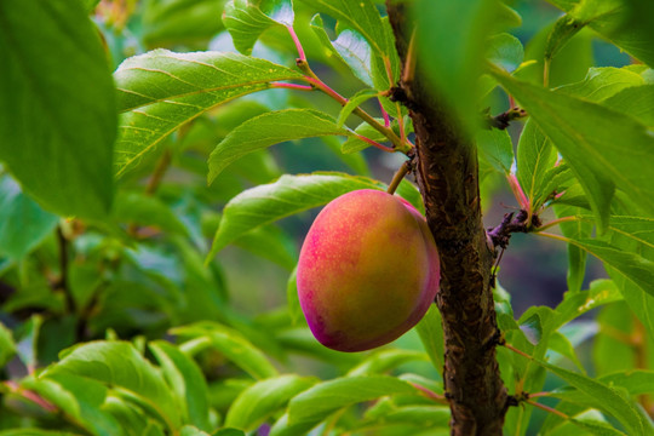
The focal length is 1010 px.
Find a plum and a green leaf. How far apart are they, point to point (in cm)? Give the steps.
Plum: at (366, 270), depth ≈ 29.8 cm
Green leaf: at (179, 93), depth ≈ 31.3 cm
Offset in the image plane ≈ 7.9 cm
Depth offset = 31.3 − 29.8 = 1.5 cm
Straight-line distance = √(offset in the image plane² + depth offset²) = √(7.9² + 1.5²) = 8.0 cm
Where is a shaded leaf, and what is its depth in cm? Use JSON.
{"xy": [281, 202], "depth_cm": 36.9}
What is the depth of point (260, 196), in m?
0.373
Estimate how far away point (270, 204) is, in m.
0.371
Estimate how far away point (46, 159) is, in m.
0.223
